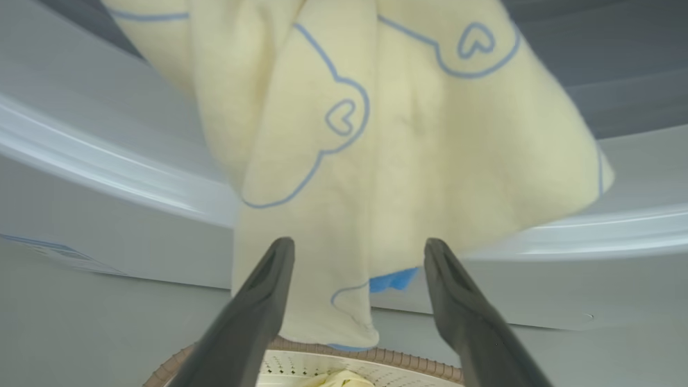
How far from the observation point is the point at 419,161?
11.2cm

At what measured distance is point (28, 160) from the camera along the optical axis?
143 mm

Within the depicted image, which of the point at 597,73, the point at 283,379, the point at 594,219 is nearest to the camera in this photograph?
the point at 597,73

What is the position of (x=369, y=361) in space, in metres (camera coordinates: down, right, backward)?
(0.127, 0.019, -0.253)

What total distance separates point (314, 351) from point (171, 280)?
0.18 m

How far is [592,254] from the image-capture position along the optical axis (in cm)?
16.1

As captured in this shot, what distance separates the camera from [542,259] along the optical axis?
0.17 m

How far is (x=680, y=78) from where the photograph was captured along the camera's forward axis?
0.297 feet

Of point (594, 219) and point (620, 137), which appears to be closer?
point (620, 137)

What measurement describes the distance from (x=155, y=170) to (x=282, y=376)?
21.6 cm

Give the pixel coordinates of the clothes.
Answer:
(360,131)

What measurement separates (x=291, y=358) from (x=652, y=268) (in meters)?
0.24

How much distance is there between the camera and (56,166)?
0.485 feet

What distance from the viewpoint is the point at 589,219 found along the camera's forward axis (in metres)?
0.16

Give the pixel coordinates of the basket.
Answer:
(402,367)

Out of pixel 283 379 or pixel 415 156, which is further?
pixel 283 379

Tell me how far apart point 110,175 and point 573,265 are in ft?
0.77

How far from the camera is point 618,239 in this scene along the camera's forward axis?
0.506 feet

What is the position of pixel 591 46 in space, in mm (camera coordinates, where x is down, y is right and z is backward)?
(-48, 81, -106)
